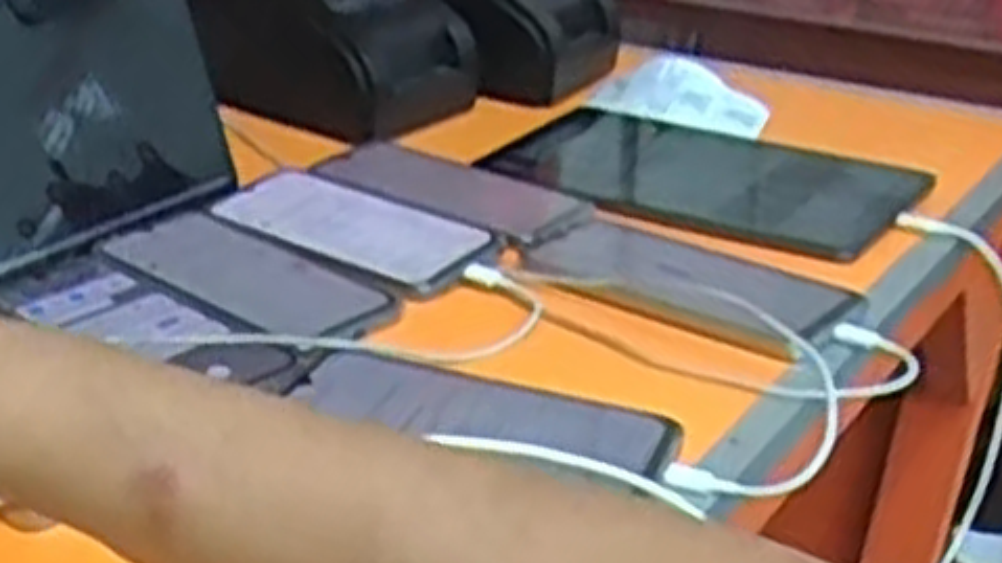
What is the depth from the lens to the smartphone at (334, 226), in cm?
80.7
